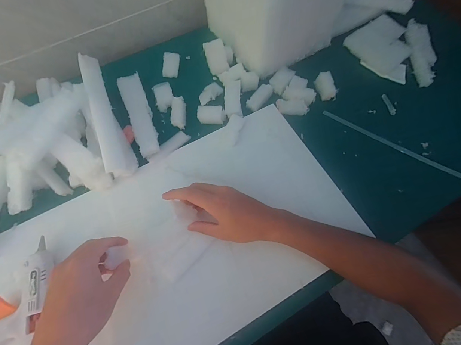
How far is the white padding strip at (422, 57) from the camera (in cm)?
49.7
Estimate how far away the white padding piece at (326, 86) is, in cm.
45.4
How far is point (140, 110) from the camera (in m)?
0.42
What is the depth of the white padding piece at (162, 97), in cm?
45.3
